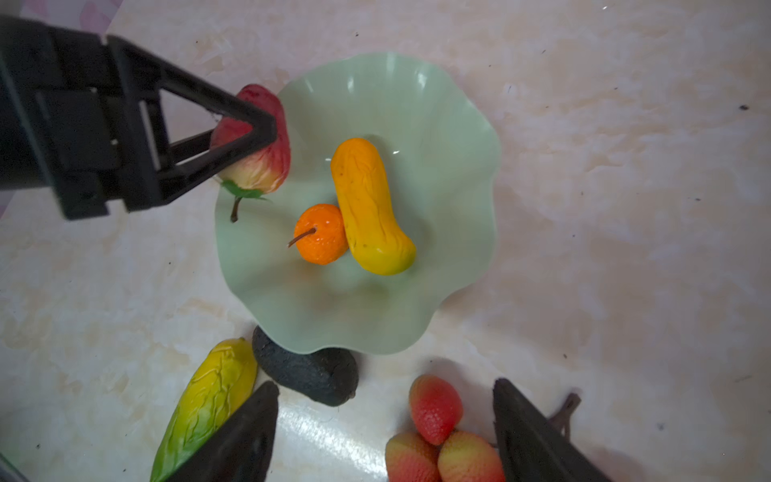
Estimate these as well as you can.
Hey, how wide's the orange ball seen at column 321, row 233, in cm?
4.7cm.
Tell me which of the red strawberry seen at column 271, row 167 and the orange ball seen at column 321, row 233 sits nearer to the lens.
The red strawberry.
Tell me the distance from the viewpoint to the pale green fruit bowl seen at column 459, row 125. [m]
0.202m.
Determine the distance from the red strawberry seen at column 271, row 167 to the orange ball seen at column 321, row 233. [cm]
6.1cm.
